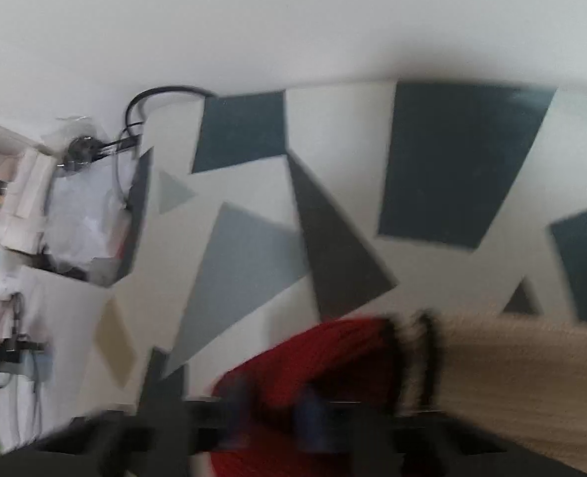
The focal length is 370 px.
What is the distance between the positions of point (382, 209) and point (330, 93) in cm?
10.7

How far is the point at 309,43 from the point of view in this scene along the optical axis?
0.225 m

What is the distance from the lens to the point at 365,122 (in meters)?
0.289

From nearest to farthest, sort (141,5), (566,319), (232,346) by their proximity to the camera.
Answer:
(566,319), (141,5), (232,346)

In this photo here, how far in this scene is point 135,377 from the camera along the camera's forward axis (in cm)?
32.5

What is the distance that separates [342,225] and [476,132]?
0.122 metres

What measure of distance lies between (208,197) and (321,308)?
0.171 m

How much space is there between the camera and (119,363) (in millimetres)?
345

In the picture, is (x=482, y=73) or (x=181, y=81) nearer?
(x=482, y=73)

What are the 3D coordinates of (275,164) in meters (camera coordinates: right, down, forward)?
(-0.015, -0.066, 0.326)

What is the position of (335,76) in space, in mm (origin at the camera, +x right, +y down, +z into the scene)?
(31, -118, 251)

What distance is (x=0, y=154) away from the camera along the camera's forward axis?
539mm

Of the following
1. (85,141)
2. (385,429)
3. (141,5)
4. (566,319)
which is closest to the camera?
(385,429)

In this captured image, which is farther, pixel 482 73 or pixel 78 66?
pixel 78 66

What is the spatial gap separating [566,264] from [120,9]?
33.5cm

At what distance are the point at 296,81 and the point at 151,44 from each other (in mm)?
119

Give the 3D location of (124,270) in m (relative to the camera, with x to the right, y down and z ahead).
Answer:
(-0.193, 0.032, 0.394)

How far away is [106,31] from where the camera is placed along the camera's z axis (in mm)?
236

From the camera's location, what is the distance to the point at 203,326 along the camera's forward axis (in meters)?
0.300

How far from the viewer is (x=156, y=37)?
243 mm

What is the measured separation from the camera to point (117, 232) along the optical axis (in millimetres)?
430

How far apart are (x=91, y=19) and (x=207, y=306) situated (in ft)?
0.855

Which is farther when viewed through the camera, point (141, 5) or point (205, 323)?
point (205, 323)
